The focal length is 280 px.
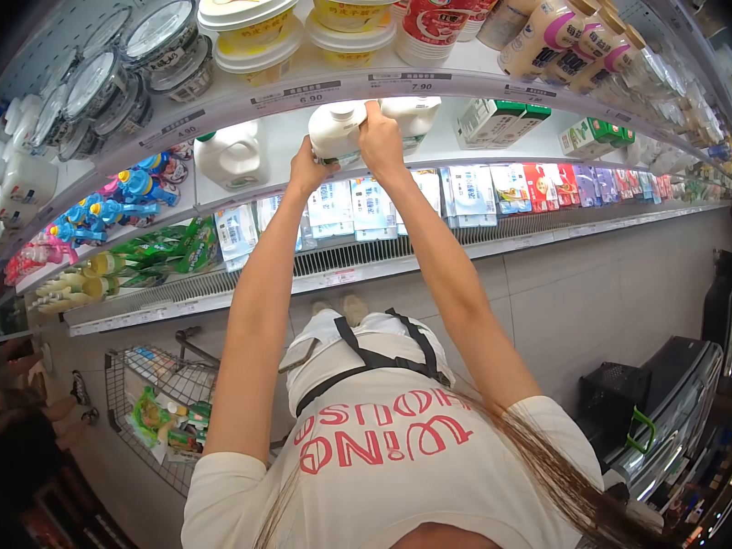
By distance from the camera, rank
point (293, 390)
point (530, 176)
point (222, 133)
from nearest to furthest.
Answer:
point (222, 133)
point (293, 390)
point (530, 176)

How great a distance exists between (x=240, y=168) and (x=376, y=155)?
0.264 metres

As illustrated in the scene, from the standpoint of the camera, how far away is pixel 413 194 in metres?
0.378

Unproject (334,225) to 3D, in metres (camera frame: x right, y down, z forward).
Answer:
(-0.092, -0.141, 0.802)

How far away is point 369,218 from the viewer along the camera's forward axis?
2.650 feet

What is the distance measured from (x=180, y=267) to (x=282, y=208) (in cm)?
53.0

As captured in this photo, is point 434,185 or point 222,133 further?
point 434,185

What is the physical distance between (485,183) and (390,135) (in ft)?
1.494

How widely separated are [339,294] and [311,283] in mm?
443

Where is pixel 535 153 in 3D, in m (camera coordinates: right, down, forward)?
(0.453, -0.328, 0.608)

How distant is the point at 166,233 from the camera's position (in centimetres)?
76.1

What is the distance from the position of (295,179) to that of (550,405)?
47.1 centimetres

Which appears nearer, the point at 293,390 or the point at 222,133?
the point at 222,133

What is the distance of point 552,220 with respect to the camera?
1039 millimetres

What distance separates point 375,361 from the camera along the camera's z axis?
1.313 feet

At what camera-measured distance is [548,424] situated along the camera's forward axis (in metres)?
0.194

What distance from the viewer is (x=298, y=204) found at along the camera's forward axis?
1.375 ft

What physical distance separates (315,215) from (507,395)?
2.280 feet

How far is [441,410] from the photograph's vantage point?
0.784 ft

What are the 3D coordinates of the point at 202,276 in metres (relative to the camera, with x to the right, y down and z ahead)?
(-0.582, 0.007, 0.881)

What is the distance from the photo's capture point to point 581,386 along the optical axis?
155.7cm

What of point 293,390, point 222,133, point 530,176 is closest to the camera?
point 222,133
